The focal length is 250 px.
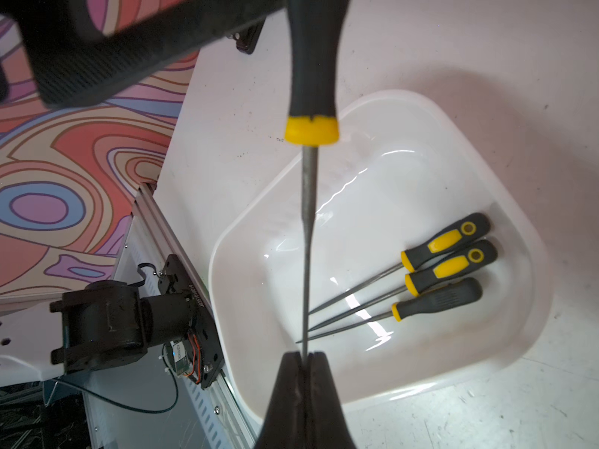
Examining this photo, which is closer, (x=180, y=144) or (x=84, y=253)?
(x=180, y=144)

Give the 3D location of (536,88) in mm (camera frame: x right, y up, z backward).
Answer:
(158, 84, -160)

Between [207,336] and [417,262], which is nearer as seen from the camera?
[417,262]

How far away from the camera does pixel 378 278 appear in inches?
8.51

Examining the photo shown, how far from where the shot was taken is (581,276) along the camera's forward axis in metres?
0.141

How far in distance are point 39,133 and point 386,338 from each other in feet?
1.941

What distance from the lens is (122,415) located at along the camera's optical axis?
0.530 meters

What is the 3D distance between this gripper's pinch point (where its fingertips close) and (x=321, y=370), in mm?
16

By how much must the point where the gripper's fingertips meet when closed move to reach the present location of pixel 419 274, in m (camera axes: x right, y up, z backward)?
(0.085, 0.016, -0.088)

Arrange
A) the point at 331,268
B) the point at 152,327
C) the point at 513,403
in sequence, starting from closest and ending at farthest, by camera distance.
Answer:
the point at 513,403 → the point at 331,268 → the point at 152,327

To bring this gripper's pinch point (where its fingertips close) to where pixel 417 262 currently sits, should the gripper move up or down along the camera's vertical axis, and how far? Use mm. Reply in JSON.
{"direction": "up", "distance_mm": 24}

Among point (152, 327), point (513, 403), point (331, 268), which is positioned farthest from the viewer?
point (152, 327)

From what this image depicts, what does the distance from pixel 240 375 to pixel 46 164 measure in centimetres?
50.1

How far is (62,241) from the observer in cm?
53.6

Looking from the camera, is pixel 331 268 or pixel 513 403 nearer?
pixel 513 403

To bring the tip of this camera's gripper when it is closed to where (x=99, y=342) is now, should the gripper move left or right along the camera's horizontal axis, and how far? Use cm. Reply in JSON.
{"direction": "left", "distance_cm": 21.6}

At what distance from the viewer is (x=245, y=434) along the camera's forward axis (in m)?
0.306

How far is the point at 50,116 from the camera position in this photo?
1.397 ft

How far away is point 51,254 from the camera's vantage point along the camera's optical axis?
1.756 feet

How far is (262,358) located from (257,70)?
333 millimetres

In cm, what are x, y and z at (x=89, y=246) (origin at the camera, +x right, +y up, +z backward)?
(-45.9, -4.4, -57.2)

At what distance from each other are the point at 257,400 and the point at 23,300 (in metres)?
0.634

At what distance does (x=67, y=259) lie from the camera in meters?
0.562

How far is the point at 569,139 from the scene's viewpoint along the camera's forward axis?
149mm

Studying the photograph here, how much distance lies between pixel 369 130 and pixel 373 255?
0.326ft

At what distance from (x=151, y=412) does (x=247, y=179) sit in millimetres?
424

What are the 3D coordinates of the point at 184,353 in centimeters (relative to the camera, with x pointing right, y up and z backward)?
(-16.8, -17.7, -37.6)
